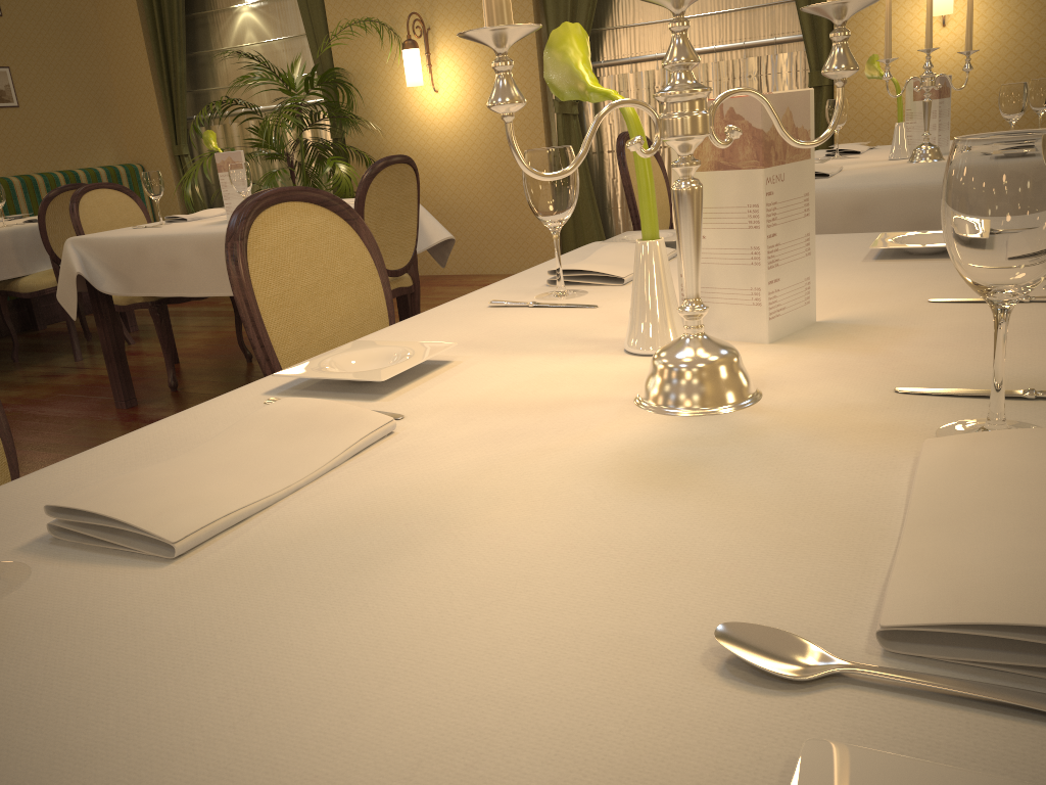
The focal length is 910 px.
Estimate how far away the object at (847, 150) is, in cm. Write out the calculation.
Endpoints: (825, 151), (870, 148)
Physical size ≈ 19.0 cm
Apparent size = √((870 − 825)² + (151 − 148)²) = 45 px
Distance = focal length × physical size ÷ apparent size = 910 × 19.0 ÷ 45 = 384.2 cm
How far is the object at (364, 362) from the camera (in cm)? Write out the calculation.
Endpoints: (277, 373), (453, 344)
Physical size ≈ 21.1 cm
Apparent size = √((453 − 277)² + (373 − 344)²) = 178 px
Distance = focal length × physical size ÷ apparent size = 910 × 21.1 ÷ 178 = 107.9 cm
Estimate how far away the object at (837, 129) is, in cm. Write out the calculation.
Endpoints: (834, 99), (834, 158)
Physical size ≈ 23.7 cm
Apparent size = 158 − 99 = 59 px
Distance = focal length × physical size ÷ apparent size = 910 × 23.7 ÷ 59 = 365.5 cm
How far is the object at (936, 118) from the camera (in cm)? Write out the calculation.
Endpoints: (942, 82), (942, 157)
Physical size ≈ 27.4 cm
Apparent size = 157 − 82 = 75 px
Distance = focal length × physical size ÷ apparent size = 910 × 27.4 ÷ 75 = 332.5 cm
